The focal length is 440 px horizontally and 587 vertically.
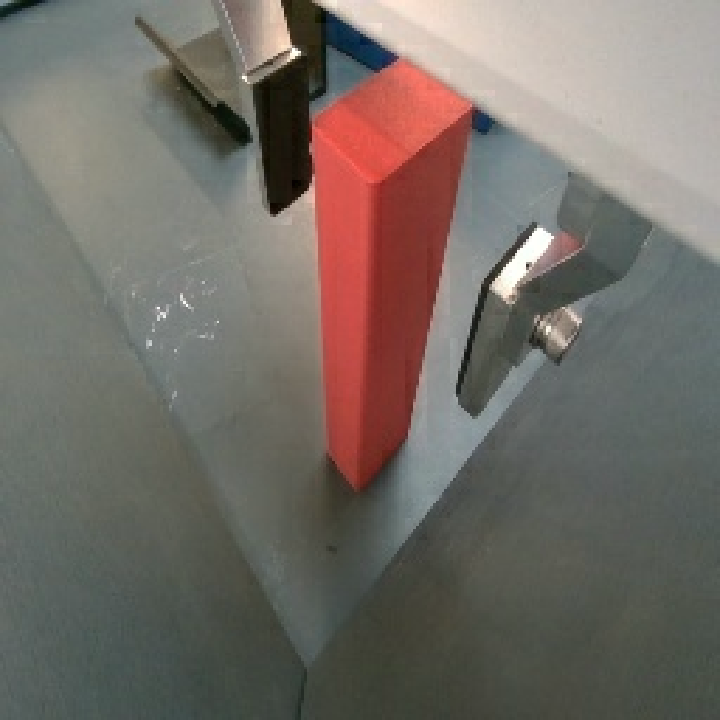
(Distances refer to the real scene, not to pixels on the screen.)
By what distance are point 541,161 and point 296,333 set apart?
8.85 inches

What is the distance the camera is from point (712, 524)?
0.429 feet

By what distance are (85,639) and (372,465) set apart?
12.8 cm

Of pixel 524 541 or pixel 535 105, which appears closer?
pixel 535 105

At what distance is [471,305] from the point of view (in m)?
0.283

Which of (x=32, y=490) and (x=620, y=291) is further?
(x=620, y=291)

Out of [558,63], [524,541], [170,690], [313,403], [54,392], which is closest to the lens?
[558,63]

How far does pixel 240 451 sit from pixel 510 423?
0.477 feet

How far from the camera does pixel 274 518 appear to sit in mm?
223

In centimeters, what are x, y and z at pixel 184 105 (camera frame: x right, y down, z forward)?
(-14.1, -16.1, 36.7)

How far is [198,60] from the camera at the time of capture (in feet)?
1.260

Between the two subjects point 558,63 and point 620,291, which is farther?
point 620,291

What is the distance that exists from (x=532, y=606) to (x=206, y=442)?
0.560 ft

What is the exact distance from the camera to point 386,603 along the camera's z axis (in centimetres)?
19.0

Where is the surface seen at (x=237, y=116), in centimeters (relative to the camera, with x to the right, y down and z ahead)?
(-8.6, -13.8, 32.9)

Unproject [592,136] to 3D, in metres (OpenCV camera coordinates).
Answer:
(0.038, -0.026, 0.069)

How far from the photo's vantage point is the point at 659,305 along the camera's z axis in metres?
0.229

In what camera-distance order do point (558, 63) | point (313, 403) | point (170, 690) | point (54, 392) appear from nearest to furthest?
1. point (558, 63)
2. point (170, 690)
3. point (54, 392)
4. point (313, 403)

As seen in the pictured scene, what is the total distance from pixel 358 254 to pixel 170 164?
27.0 cm

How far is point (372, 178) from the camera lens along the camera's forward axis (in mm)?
105

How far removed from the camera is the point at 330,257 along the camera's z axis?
5.36 inches

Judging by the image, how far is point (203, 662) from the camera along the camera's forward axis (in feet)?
0.528

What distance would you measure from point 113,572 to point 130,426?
0.212 ft
